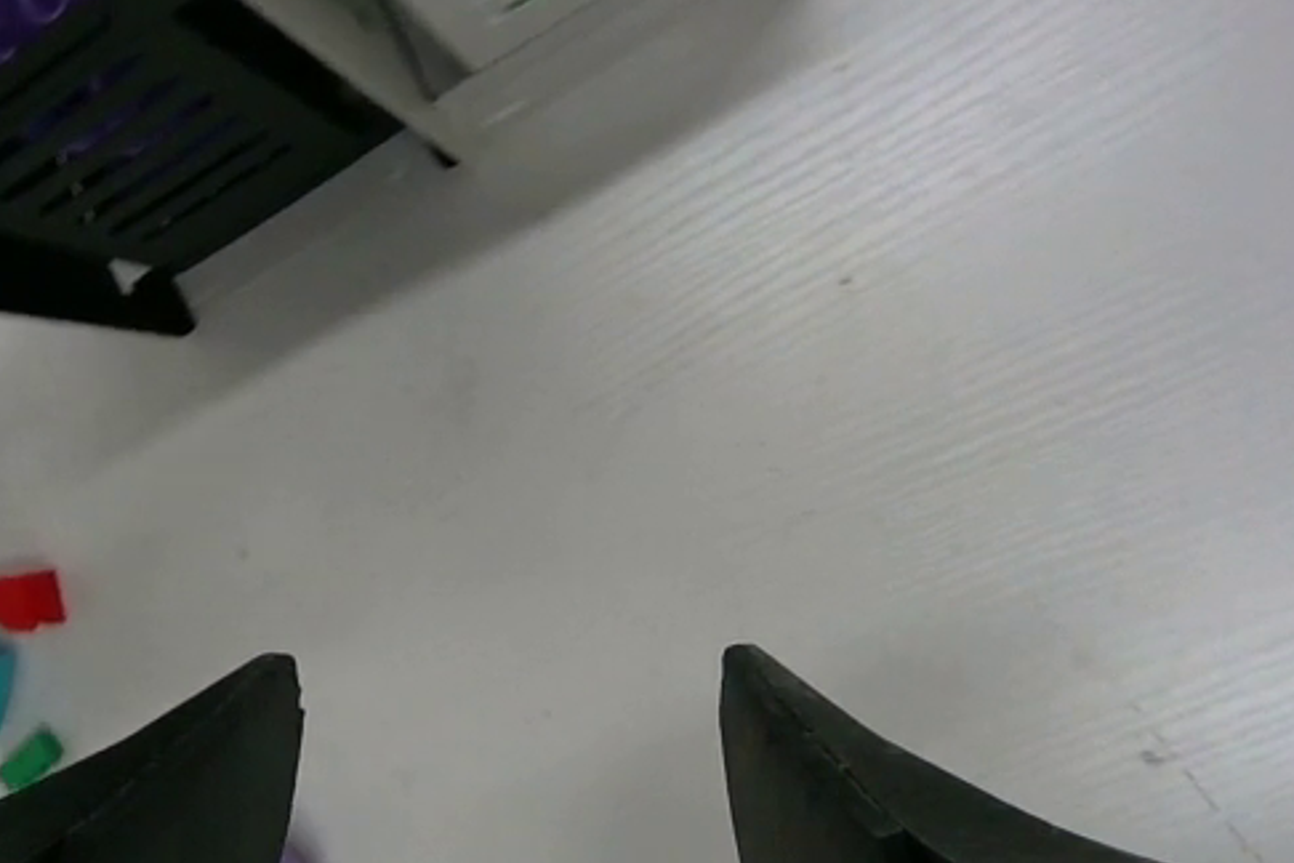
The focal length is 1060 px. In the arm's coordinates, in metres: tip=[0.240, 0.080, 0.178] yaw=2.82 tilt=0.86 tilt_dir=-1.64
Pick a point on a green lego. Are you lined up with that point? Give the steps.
Green lego: pixel (46, 741)
Where the gripper would land if it went straight down: (688, 574)
Offset right in the image ~ -0.219 m
Offset up in the image ~ -0.059 m
Image right, in the arm's axes = (cos(yaw), sin(yaw)) = (cos(2.82), sin(2.82)) = (-0.949, 0.316)
Image up, in the arm's axes = (-sin(yaw), cos(yaw)) = (-0.316, -0.949)
Move = offset right * image right + offset up * image up = -0.219 * (-0.949, 0.316) + (-0.059) * (-0.316, -0.949) = (0.226, -0.013) m
New position = tip + move = (0.240, 0.080) + (0.226, -0.013) = (0.466, 0.067) m
Distance to move = sqrt(0.226**2 + (-0.013)**2) = 0.226 m
Lined up (within 0.02 m)? 0.226 >= 0.02, so no
